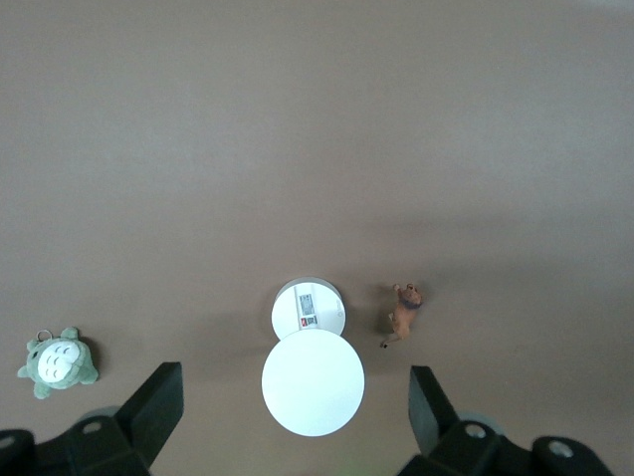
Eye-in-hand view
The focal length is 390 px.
Distance of pixel x=317, y=94 from the lens? Around 595 mm.
Less than 300 mm from the camera: is that where pixel x=317, y=260 is? no
Estimate the distance between the camera and pixel x=526, y=429. Estimated at 691 mm.
